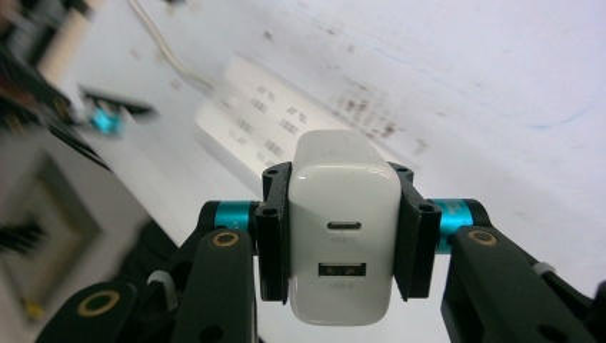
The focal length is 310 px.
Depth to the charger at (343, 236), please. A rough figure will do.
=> 0.09 m or so.
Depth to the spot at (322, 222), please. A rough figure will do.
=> 0.09 m or so.
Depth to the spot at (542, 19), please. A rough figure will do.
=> 0.26 m or so.
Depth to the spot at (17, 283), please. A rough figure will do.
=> 1.71 m or so.
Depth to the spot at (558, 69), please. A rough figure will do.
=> 0.25 m or so.
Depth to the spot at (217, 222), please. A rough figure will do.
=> 0.09 m or so.
